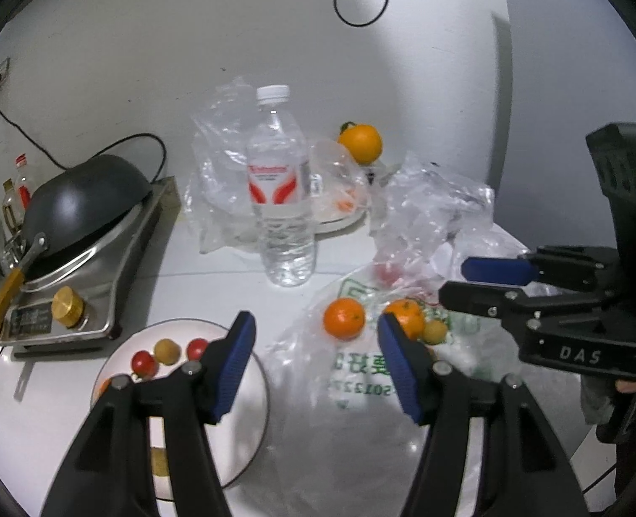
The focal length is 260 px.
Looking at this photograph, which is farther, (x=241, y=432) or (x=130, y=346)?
(x=130, y=346)

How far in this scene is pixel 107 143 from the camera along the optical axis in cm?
40.3

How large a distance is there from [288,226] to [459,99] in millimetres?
697

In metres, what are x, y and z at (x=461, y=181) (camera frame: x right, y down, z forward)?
(0.164, -0.087, 0.251)

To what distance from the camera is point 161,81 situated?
14.86 inches

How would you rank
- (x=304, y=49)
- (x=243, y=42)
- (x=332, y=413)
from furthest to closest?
(x=304, y=49), (x=243, y=42), (x=332, y=413)

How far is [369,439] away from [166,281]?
32.6cm

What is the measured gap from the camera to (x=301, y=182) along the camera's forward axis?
24.5 cm

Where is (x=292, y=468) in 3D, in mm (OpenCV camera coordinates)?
(-18, 156, 143)

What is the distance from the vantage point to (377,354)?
0.230 metres

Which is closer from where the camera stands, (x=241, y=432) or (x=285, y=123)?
(x=241, y=432)

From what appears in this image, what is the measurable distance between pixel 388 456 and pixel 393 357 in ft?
0.406

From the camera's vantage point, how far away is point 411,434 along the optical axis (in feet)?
0.527

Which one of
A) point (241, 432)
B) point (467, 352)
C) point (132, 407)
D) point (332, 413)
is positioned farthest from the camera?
point (467, 352)

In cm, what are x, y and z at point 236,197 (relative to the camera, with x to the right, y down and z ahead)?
(-10.1, -7.5, 30.0)

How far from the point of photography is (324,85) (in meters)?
0.487

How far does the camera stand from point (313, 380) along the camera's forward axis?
209mm

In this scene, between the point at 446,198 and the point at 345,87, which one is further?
the point at 345,87

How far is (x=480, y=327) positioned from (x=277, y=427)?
0.749 ft

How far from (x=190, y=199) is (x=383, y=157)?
1.638 ft

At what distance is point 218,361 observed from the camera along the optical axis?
0.265 feet

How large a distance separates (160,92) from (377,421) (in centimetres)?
66.4

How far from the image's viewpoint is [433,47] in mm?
463
